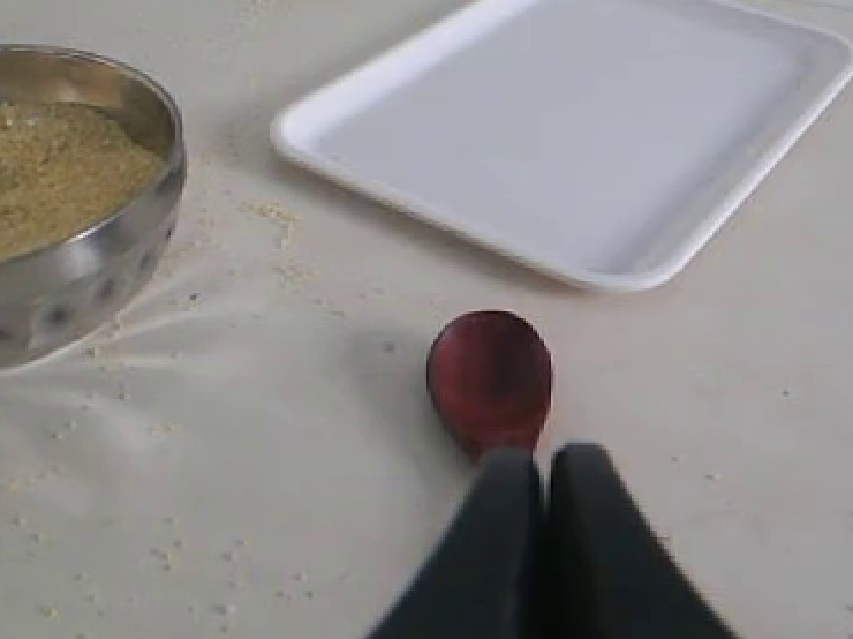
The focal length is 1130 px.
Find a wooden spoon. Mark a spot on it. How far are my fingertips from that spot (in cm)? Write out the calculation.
Where the fingertips would meet: pixel (548, 526), depth ≈ 12.0 cm
Wooden spoon: pixel (494, 377), depth ≈ 37.4 cm
Ahead = object depth - fingertip depth = 37.4 - 12.0 = 25.4 cm
Right of the fingertips ≈ -1.9 cm
Down from the fingertips ≈ 1.9 cm
Straight-line distance = √(ahead² + right² + down²) = √(25.4² + (-1.9)² + 1.9²) = 25.5 cm
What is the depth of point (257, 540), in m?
0.33
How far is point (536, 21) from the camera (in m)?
0.62
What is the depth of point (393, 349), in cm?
39.9
